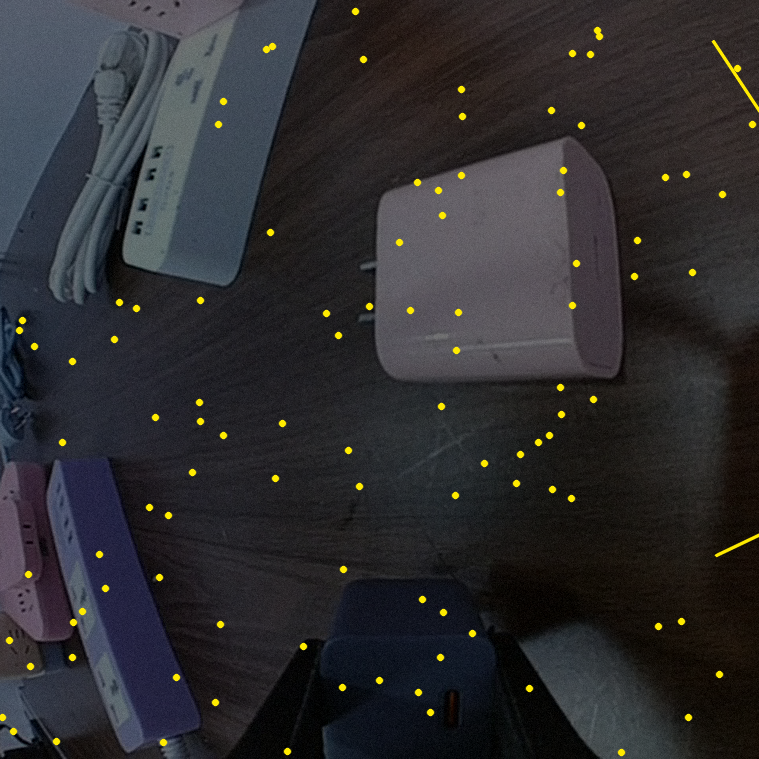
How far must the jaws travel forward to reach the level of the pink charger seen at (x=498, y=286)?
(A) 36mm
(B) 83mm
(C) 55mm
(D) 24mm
D
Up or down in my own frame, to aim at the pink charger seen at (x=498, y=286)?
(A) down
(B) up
B
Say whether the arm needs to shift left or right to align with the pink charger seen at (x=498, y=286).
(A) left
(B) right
B
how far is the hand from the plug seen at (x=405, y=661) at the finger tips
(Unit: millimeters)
18mm
